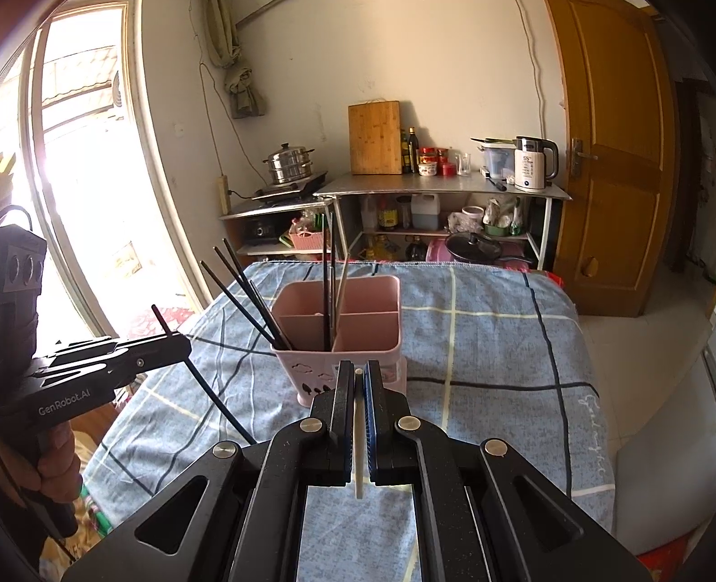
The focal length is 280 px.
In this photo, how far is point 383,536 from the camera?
19.6 centimetres

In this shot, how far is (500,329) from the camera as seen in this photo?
41.0 centimetres

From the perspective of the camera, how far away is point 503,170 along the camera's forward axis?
115.3cm

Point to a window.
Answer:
(87, 154)

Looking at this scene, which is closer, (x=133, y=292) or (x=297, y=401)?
(x=297, y=401)

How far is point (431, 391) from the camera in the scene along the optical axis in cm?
34.1

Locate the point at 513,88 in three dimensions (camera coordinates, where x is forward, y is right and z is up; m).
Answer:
(1.035, 0.844, 1.111)

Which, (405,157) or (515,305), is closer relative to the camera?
(515,305)

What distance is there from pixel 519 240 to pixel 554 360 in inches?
49.46

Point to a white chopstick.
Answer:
(359, 448)

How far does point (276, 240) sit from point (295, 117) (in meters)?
0.823

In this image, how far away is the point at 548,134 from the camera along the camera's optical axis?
110.1 centimetres

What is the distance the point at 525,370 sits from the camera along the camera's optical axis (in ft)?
1.092

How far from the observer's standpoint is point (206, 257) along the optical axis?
145.2 centimetres

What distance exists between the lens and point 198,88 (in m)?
1.094

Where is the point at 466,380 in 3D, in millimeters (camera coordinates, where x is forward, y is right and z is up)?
(344, 147, -120)

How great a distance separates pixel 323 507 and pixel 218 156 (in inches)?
68.72

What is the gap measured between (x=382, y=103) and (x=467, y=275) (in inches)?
50.06
